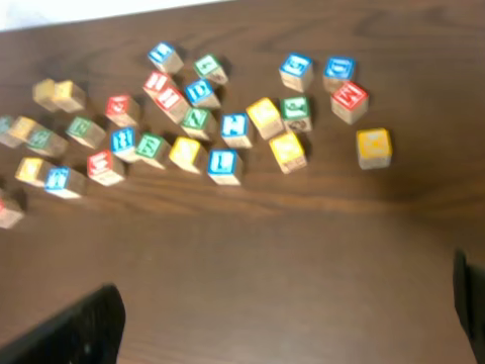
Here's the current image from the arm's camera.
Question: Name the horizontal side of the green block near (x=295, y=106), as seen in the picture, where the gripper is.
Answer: left

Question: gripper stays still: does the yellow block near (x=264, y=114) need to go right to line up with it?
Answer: yes

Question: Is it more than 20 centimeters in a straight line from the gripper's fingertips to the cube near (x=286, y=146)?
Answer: yes

